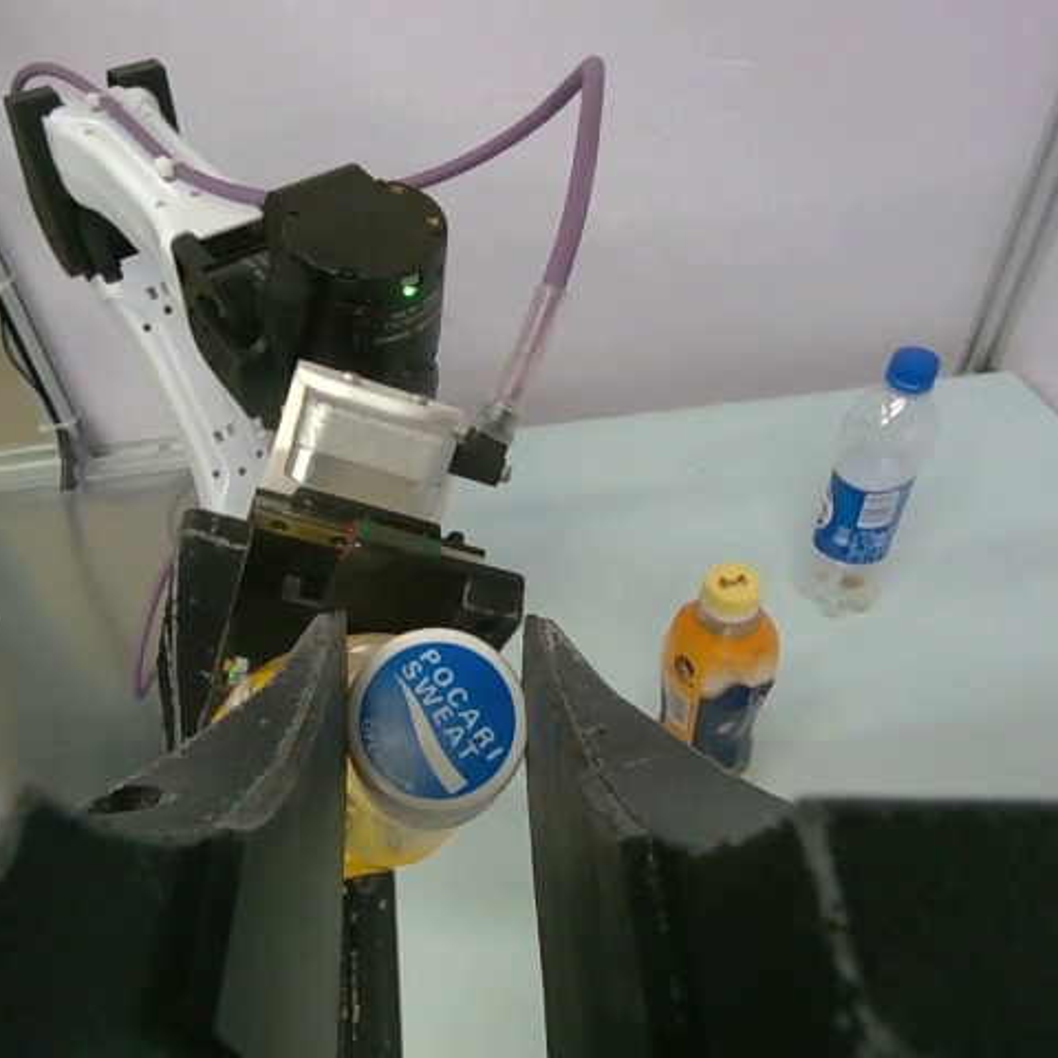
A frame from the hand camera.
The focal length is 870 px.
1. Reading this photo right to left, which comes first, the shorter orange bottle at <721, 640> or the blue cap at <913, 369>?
The blue cap
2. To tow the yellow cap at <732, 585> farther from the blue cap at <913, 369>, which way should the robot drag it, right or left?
Left
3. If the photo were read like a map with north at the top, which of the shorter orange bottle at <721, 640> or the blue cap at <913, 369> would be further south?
The shorter orange bottle
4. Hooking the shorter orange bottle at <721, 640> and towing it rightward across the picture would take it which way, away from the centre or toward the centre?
Away from the centre
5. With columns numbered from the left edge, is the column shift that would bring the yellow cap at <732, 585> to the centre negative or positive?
Negative
